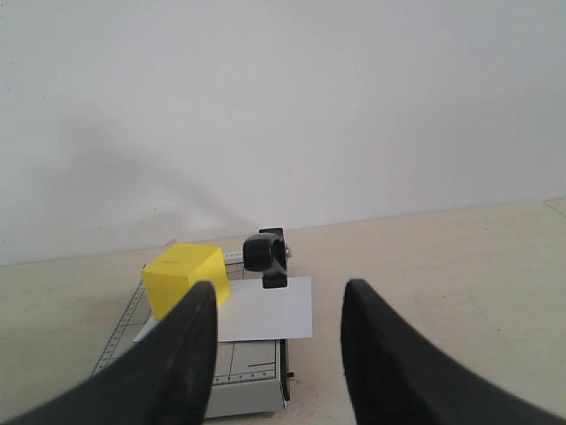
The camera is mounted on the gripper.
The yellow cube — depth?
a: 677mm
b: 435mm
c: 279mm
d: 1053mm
b
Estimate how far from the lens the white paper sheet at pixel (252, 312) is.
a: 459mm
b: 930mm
a
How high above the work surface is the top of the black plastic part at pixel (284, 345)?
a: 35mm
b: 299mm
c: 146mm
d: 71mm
a
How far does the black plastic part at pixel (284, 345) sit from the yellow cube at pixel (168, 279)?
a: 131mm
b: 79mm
a
